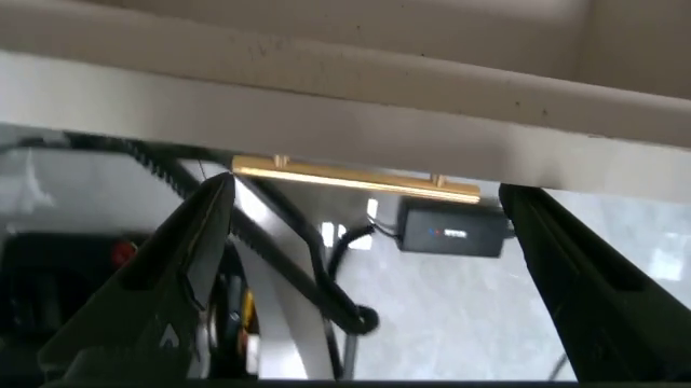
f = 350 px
**If I drew a straight line from the surface at (284, 210) to the surface at (249, 255), how long would it be (centimetres)? Format: JSON**
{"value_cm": 6.7}

**Depth of the surface at (253, 196) from the viewer (centimetres)? Format: JSON**
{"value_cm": 41.1}

**What's the distance from my viewpoint to the surface at (284, 210) (centimetres)? Format: JSON**
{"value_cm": 42.5}

